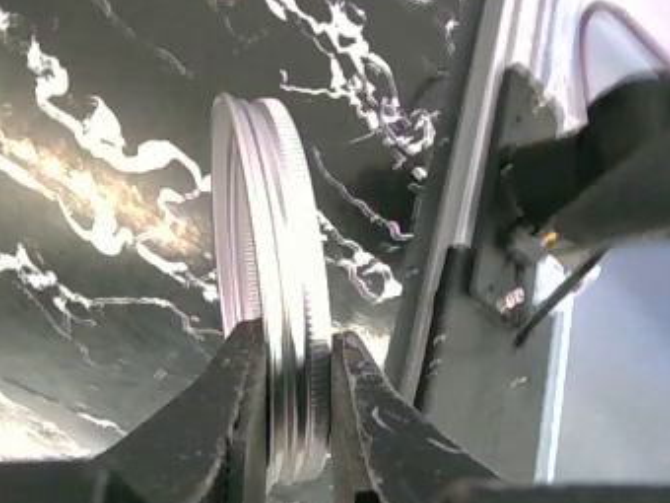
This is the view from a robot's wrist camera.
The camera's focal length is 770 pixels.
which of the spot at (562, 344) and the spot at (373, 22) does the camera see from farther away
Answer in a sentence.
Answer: It would be the spot at (562, 344).
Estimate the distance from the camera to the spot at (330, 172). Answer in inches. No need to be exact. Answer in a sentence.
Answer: It's about 17 inches away.
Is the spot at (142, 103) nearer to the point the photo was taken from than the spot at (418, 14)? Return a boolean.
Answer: True
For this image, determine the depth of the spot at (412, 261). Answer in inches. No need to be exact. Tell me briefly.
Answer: Around 19 inches.
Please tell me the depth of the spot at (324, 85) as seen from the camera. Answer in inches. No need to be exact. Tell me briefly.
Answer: 18 inches.
